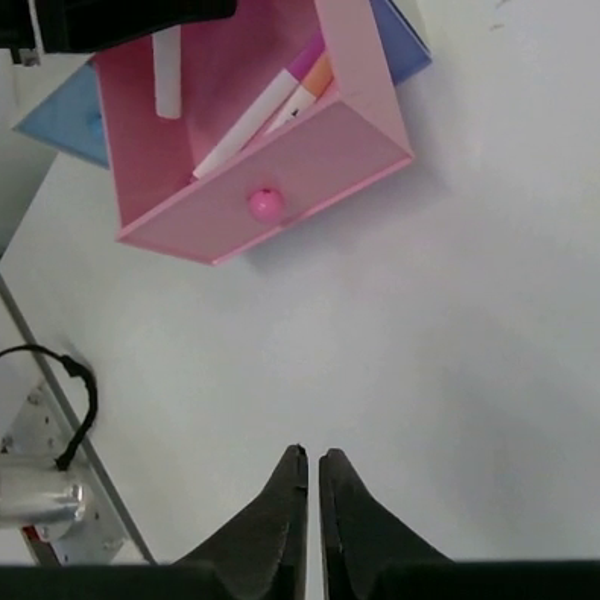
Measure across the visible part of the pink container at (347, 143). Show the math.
Real size ≈ 15.9 cm
Opposite edges: (110, 165), (391, 86)
Size in pixels = √((391 − 110)² + (165 − 86)²) = 292 px
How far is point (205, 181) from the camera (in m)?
0.287
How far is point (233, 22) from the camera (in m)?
0.374
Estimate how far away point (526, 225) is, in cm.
35.0
